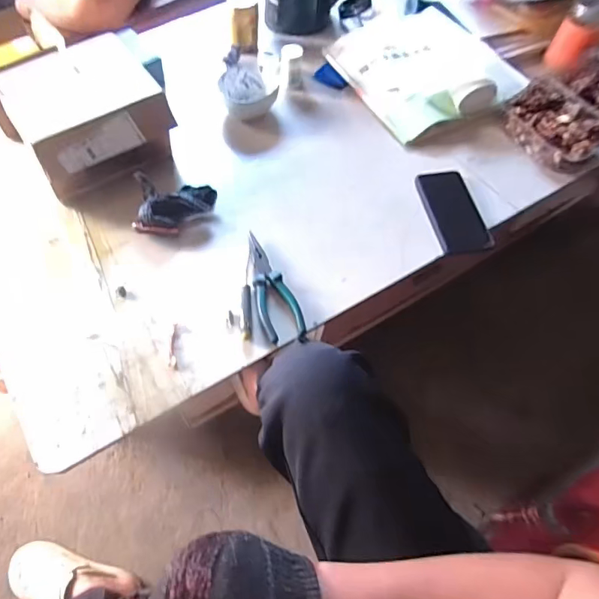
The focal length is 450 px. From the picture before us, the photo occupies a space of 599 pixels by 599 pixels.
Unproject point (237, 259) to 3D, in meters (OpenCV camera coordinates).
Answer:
(-0.100, -0.057, 0.670)

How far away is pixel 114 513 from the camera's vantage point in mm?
864

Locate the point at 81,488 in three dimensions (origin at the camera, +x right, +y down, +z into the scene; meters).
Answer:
(-0.478, 0.413, 0.879)

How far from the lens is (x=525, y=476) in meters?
0.903

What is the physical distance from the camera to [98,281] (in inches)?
24.92

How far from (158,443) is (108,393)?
1.464 ft

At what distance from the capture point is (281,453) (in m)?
0.490

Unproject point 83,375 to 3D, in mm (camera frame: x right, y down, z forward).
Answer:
(-295, 105, 558)

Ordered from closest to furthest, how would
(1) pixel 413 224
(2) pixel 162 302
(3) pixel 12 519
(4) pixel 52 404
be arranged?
1. (4) pixel 52 404
2. (2) pixel 162 302
3. (1) pixel 413 224
4. (3) pixel 12 519

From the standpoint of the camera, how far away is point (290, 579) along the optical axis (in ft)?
1.113

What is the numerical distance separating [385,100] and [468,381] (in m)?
0.642

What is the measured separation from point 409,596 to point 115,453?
0.774 metres

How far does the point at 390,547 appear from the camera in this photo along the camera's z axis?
43.4cm

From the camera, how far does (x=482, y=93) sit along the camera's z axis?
82.9 cm

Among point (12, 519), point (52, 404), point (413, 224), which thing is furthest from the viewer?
point (12, 519)

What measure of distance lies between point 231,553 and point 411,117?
754 mm

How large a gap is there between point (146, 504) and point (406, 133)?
87.8 centimetres

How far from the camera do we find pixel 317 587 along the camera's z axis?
0.342 m

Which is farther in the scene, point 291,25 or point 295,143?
point 291,25

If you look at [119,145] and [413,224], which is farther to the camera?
[413,224]

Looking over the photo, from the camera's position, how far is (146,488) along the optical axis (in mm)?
898

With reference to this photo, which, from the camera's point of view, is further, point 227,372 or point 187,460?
point 187,460

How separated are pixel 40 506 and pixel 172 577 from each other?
2.460 ft
